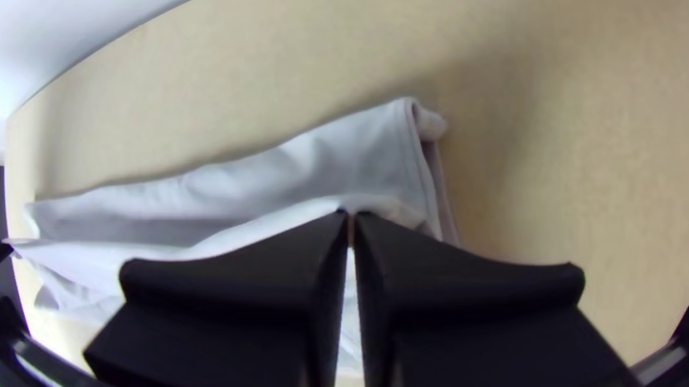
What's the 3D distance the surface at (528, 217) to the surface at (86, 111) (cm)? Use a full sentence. The straight-line distance between the surface at (528, 217) and the surface at (86, 111) is 48.6cm.
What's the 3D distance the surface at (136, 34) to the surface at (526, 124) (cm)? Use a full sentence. The straight-line distance between the surface at (136, 34) and the surface at (526, 124) is 40.2cm.
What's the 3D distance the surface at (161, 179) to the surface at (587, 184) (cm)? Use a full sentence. The straight-line distance between the surface at (161, 179) and the surface at (587, 184) is 35.7cm.
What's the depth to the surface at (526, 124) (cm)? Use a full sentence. From where the picture was taken, the surface at (526, 124) is about 19.5cm away.
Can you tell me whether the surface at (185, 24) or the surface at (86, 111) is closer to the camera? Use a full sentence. Out of the surface at (185, 24) and the surface at (86, 111), closest to the camera is the surface at (185, 24).
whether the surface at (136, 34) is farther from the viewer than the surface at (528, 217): Yes.
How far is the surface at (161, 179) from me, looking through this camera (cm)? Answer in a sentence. The camera's distance to the surface at (161, 179) comes out to 27.5cm.
